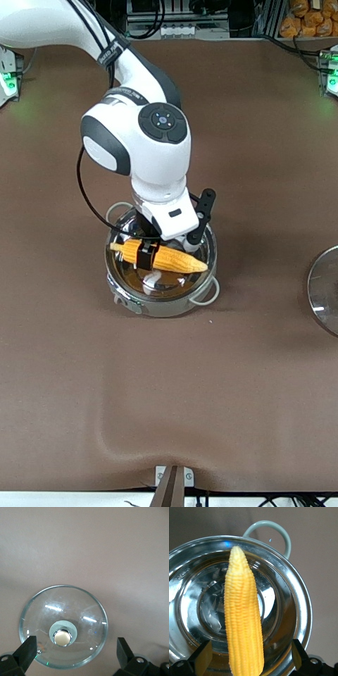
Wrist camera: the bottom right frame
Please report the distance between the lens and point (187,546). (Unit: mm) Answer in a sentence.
The camera is separated from point (187,546) by 164 millimeters.

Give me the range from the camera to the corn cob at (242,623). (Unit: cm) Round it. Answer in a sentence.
The camera is separated from the corn cob at (242,623) by 17 centimeters.

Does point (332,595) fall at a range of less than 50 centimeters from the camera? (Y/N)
Y

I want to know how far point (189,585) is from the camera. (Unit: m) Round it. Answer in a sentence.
In this image, the depth of point (189,585) is roughly 0.23 meters.

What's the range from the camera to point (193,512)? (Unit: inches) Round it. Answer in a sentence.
Seen from the camera, point (193,512) lies at a depth of 11 inches.

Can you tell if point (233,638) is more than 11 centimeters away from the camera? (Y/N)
Y

